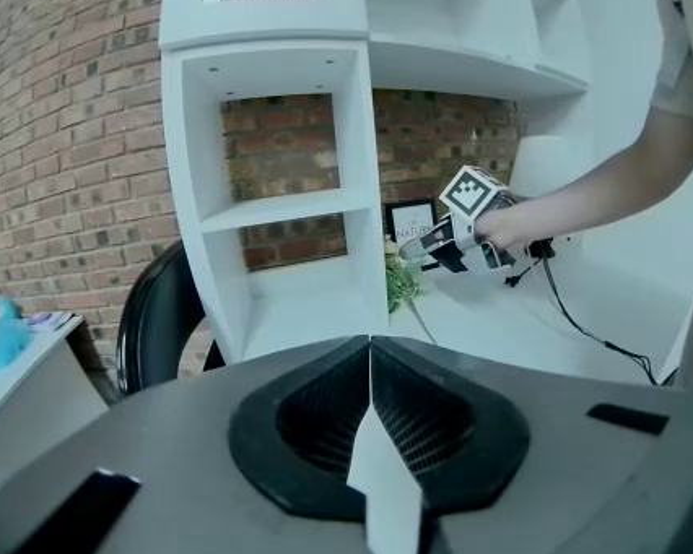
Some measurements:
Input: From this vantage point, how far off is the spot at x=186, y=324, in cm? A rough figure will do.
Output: I'd estimate 36 cm.
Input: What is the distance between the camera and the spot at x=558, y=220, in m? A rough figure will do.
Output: About 0.26 m.
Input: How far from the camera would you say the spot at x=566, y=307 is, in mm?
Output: Maybe 422 mm.
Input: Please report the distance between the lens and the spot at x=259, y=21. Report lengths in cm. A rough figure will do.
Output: 20 cm, roughly.
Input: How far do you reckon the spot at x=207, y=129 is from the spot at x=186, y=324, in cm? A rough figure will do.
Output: 32 cm or so.
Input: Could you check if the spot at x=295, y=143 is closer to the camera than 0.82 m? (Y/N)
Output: Y.
